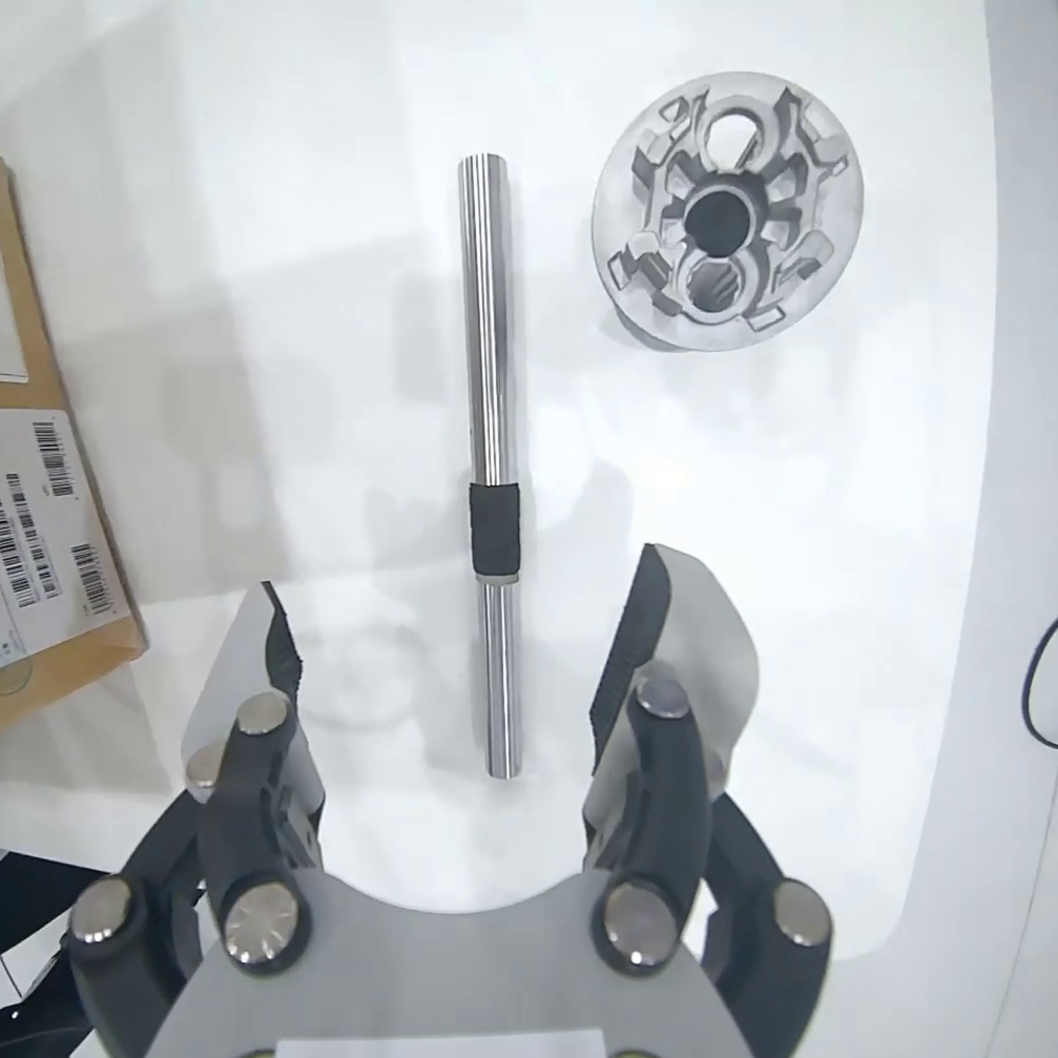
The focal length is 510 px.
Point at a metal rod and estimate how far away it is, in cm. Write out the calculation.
Pixel: (492, 418)
Edges: (482, 155), (504, 778)
Size in pixels = √((504 − 482)² + (778 − 155)²) = 623 px
True size ≈ 22.7 cm
Distance from the camera = focal length × true size / size in pixels = 510 × 22.7 / 623 = 18.6 cm
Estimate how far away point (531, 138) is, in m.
0.161
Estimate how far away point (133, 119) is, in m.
0.187
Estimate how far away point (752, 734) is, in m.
0.204
